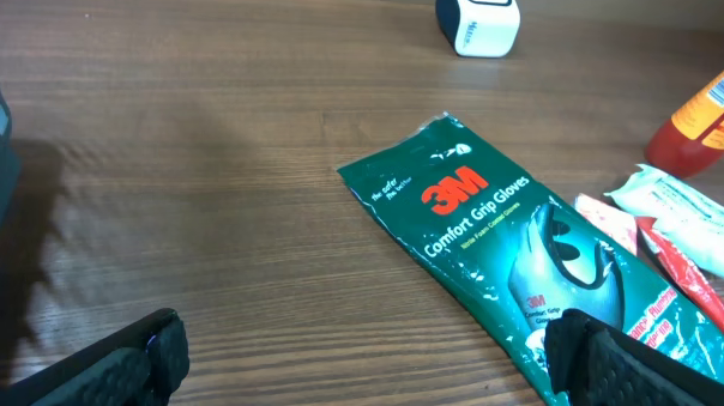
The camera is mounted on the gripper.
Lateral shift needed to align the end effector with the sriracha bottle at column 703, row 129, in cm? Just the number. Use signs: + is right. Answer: 33
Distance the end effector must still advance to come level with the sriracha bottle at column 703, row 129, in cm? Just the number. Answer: 30
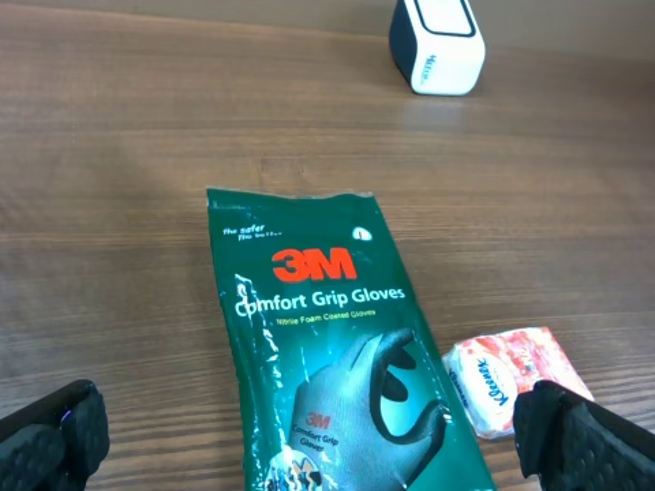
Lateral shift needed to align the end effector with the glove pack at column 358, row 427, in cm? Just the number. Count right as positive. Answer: 2
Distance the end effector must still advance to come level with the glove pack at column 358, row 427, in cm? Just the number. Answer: 10
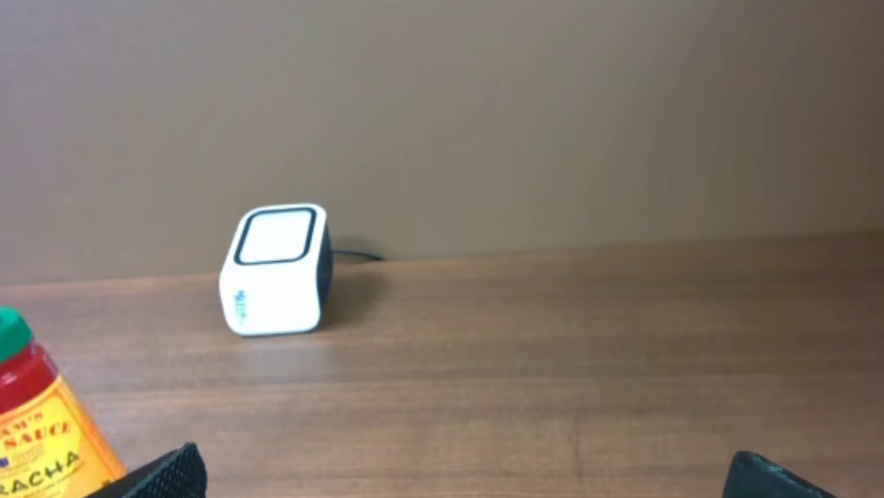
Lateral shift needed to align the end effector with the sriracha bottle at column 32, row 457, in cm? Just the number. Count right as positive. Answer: -19
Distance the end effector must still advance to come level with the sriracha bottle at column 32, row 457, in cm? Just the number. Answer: 11
